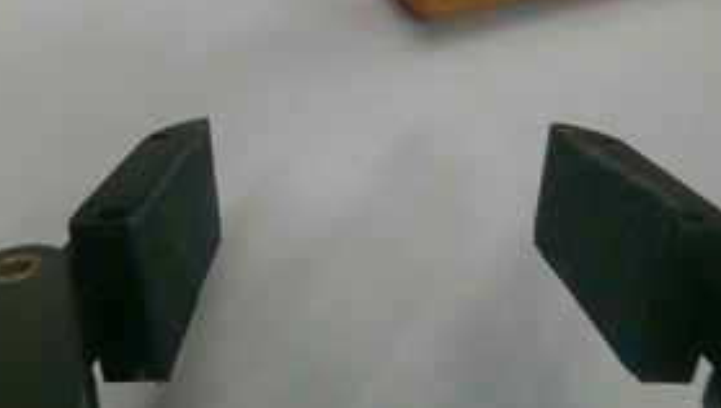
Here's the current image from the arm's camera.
Roughly how much farther back than the point at (127, 184) is the point at (290, 55)?
Answer: Approximately 71 mm.
What's the depth to the point at (138, 27)?
Answer: Approximately 136 mm.
Find out if the point at (510, 357) is farther than 52 mm from the camera
Answer: Yes.
The point at (324, 272) and the point at (613, 132): which of them is farther from the lens?
Answer: The point at (613, 132).
The point at (127, 184) to the point at (510, 357), how far?
Answer: Approximately 86 mm.
Let me know the depth of the point at (161, 117).
Answer: Approximately 127 mm.
Tell me how far it is between the point at (290, 55) and the point at (324, 272).
Answer: Approximately 58 mm.
How far is it from the point at (138, 27) over to the point at (613, 132)?
Answer: Approximately 127 mm.
